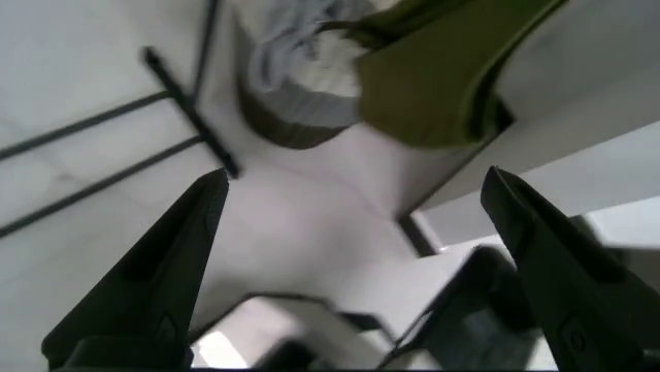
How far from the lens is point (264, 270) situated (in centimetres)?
85.3

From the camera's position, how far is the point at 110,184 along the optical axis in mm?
756

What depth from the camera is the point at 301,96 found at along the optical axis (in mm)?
721

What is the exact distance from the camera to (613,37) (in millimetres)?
1006

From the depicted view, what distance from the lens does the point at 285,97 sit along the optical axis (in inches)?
29.12

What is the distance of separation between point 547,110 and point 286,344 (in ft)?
4.097

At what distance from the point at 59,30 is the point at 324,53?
707 millimetres

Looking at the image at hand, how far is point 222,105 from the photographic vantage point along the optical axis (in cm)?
94.3

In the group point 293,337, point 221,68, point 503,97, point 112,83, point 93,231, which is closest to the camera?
point 293,337

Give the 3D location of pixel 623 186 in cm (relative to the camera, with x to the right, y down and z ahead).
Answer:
(49.0, -0.1, 55.5)

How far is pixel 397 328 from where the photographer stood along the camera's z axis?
972mm

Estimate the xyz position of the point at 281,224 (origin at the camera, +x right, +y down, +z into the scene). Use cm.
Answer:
(-12.8, 10.2, 91.0)

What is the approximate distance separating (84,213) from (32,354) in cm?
27.4

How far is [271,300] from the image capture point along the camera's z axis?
58.3 centimetres

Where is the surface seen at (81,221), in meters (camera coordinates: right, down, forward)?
(-0.528, 0.074, 0.714)

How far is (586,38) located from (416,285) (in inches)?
37.19

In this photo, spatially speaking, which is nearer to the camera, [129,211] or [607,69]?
[129,211]

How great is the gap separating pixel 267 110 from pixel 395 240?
0.560m

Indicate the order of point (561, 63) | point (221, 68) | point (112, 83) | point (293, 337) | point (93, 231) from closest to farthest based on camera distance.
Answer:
point (293, 337)
point (93, 231)
point (112, 83)
point (221, 68)
point (561, 63)

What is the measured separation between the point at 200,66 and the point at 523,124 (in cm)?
114.5

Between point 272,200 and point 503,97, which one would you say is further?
point 503,97

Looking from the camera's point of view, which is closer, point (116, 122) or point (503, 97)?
point (116, 122)

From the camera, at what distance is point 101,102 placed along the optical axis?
80.6cm
